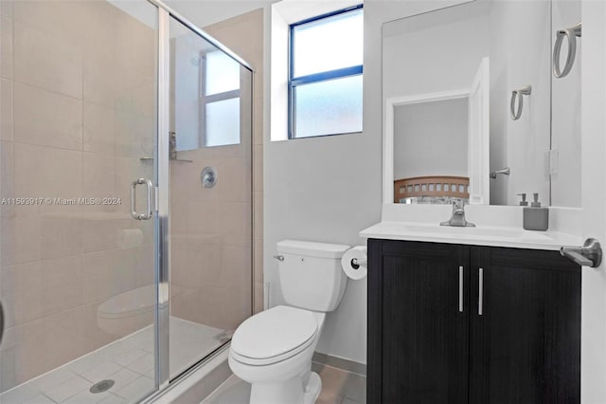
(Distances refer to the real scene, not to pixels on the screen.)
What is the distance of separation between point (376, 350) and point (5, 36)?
6.24 feet

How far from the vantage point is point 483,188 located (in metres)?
1.52

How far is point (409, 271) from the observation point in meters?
1.18

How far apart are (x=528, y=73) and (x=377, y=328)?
1339 millimetres

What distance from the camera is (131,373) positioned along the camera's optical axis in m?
1.45

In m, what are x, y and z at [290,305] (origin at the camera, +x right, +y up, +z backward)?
(-0.07, -0.60, -1.78)

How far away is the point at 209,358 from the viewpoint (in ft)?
5.80

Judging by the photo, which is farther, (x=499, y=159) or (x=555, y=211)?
(x=499, y=159)

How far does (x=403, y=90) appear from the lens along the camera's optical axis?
1.68 m

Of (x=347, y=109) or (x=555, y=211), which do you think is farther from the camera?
(x=347, y=109)

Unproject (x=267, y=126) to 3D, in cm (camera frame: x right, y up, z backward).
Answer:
(-24, 51, -209)

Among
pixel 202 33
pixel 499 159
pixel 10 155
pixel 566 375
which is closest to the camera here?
pixel 566 375

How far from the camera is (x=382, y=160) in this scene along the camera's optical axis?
1.74 meters

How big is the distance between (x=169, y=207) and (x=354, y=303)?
1176mm

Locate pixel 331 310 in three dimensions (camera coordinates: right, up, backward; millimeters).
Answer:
(160, -601, -1695)

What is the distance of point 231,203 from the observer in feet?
6.65

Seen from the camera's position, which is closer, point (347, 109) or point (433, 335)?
point (433, 335)

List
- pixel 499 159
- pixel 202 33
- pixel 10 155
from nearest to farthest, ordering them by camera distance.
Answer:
pixel 10 155
pixel 499 159
pixel 202 33

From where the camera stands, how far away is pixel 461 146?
5.14 feet

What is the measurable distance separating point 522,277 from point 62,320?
1920 mm

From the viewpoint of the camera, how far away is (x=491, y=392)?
1.06 meters

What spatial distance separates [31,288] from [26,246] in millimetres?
188

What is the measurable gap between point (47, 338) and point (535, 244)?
2.01 meters
